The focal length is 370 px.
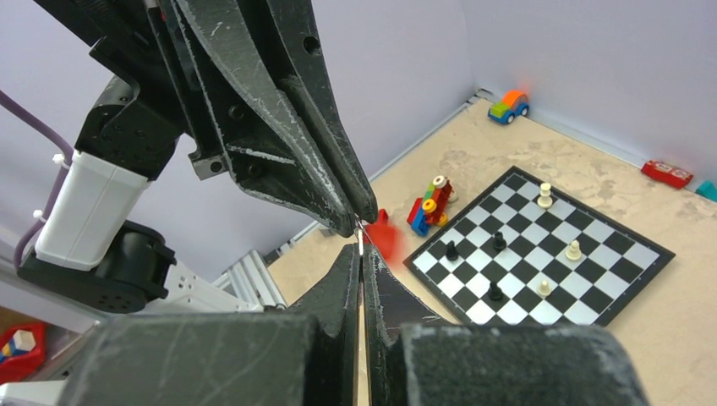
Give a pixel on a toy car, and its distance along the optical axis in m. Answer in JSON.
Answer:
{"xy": [509, 105], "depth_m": 0.863}

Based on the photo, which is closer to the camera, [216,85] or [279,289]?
[216,85]

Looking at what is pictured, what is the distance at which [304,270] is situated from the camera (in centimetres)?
83.2

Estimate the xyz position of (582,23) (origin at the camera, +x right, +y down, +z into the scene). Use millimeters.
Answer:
(382, -325, 639)

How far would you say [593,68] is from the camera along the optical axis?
26.60 inches

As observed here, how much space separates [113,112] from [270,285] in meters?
0.598

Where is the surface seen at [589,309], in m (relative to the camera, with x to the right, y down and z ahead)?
(0.349, 0.157, 0.566)

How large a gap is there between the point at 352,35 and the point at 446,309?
57.5 cm

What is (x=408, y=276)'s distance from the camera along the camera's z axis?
0.716 m

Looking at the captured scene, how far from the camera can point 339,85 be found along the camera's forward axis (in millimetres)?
803

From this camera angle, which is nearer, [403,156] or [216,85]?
[216,85]

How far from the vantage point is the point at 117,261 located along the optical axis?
1.341 ft

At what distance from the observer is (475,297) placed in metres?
0.640

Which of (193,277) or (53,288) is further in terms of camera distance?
(193,277)

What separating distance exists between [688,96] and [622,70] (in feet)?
0.353

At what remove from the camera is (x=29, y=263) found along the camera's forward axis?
0.353 metres

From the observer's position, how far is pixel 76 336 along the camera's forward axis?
3.229 ft

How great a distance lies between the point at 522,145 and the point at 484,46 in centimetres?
26.4

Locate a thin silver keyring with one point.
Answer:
[358,231]
